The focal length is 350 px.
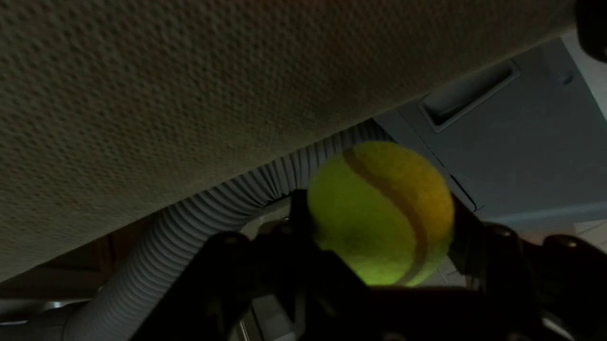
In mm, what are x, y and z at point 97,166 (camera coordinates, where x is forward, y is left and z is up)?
(131, 78, 2)

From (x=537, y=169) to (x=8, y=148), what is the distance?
45.6 cm

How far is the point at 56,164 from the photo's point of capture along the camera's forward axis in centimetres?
12.2

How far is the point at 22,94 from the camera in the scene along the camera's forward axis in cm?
9.9

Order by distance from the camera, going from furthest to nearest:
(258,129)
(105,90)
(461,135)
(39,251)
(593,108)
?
(461,135), (593,108), (39,251), (258,129), (105,90)

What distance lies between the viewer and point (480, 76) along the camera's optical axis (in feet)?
1.295

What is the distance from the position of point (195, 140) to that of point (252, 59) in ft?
0.147

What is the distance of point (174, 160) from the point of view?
0.148 metres

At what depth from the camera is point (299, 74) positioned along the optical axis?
0.131m

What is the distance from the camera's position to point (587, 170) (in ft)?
1.219

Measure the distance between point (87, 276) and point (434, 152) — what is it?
88.5 centimetres

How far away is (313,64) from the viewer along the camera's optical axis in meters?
0.129

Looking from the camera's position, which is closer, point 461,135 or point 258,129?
point 258,129

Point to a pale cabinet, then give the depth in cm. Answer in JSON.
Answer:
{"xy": [531, 142], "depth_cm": 38.6}

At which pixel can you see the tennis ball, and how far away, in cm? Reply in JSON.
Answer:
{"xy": [374, 204], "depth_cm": 12.9}

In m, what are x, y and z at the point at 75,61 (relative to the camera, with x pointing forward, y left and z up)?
(0.097, 0.064, 0.031)

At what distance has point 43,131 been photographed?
0.361ft

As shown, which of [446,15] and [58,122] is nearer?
[58,122]

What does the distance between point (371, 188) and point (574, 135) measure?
1.133 ft

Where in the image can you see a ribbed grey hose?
(208, 209)
